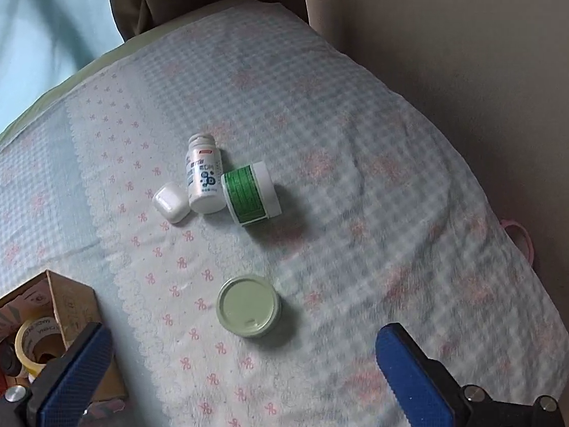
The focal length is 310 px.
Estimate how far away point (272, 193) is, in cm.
34.0
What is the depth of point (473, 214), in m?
0.33
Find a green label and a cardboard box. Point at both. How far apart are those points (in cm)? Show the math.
Green label: pixel (240, 182), depth ≈ 34.4 cm
Cardboard box: pixel (70, 302), depth ≈ 33.6 cm
Difference in the image plane ≈ 25.1 cm
Depth difference = 34.4 − 33.6 = 0.8 cm
Distance = √(difference in the image plane² + depth difference²) = √(25.1² + 0.8²) = 25.1 cm
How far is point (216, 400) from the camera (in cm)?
32.6
